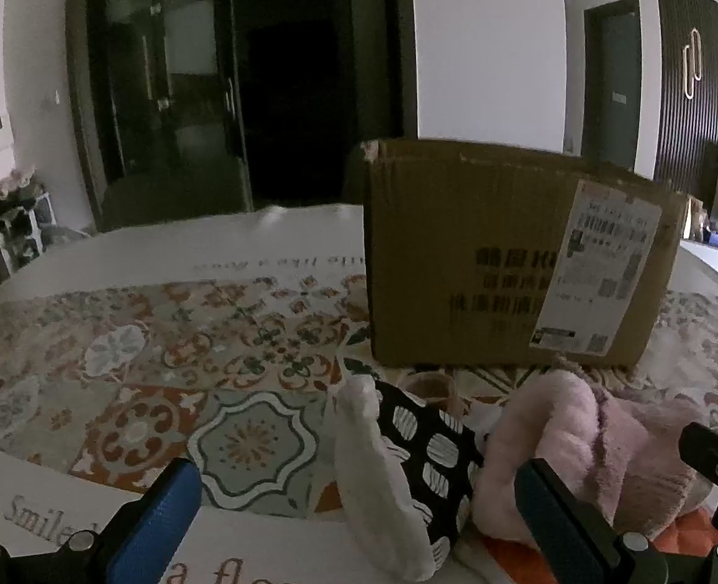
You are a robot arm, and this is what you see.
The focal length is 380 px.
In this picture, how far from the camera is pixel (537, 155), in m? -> 0.328 m
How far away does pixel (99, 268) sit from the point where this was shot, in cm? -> 54.2 cm
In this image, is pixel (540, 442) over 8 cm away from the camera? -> yes
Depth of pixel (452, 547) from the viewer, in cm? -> 13.7 cm
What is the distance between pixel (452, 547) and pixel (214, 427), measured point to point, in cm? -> 17.4 cm
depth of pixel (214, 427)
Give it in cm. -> 23.6 cm
